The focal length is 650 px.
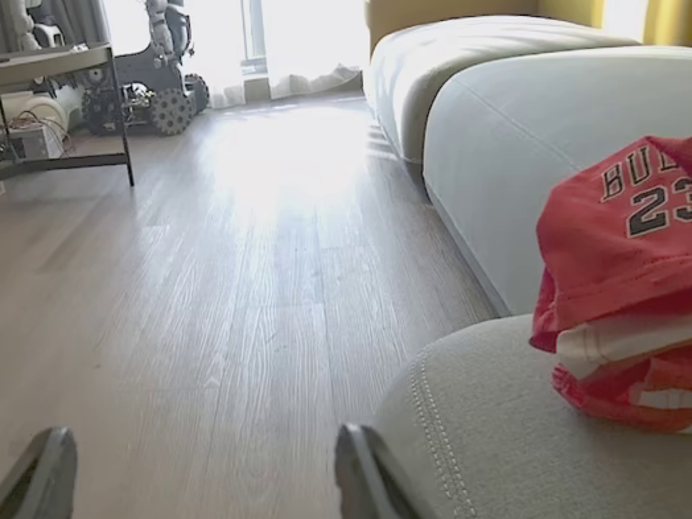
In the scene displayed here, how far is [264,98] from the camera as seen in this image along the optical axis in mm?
3920

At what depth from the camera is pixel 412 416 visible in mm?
449

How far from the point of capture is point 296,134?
295.5cm

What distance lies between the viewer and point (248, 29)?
12.573 ft

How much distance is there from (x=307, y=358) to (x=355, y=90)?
292.9cm

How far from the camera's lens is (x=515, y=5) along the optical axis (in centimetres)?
280.3

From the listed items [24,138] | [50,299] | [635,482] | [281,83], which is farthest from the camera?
[281,83]

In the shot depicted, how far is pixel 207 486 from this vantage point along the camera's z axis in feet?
2.802

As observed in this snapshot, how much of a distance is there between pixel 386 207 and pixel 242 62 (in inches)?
90.84

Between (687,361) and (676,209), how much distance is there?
68mm

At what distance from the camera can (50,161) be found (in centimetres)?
241.8

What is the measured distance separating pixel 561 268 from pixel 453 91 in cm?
129.1

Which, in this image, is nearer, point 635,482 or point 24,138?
point 635,482

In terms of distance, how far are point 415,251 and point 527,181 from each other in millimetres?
618

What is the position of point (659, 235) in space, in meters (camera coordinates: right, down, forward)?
(0.134, -0.008, 0.327)

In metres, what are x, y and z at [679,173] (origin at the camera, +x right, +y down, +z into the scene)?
(0.148, -0.037, 0.346)

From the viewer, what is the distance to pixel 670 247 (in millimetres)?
320

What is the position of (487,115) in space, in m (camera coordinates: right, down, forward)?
(0.242, -0.250, 1.295)

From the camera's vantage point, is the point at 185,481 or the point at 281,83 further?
the point at 281,83

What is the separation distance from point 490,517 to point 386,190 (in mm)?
1763

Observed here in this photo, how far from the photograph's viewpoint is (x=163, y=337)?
4.187 feet

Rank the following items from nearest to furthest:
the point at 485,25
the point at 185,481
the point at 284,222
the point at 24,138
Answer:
the point at 185,481
the point at 284,222
the point at 485,25
the point at 24,138

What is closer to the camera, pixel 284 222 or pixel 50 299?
pixel 50 299
